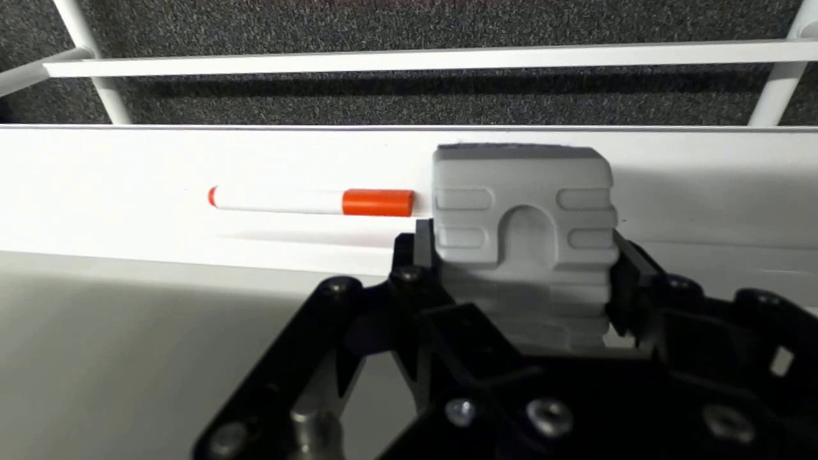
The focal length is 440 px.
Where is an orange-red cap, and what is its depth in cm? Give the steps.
Position in the image: (377, 202)
Edges: (341, 201), (414, 203)
Span in pixels = sqrt((414 - 341)^2 + (203 - 201)^2) = 73 px
Actual span ≈ 4.5 cm
Depth = focal length * actual span / span in pixels = 440 * 4.5 / 73 = 27.1 cm
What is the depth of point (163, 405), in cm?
54.7
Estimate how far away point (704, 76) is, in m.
0.807
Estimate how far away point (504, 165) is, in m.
0.150
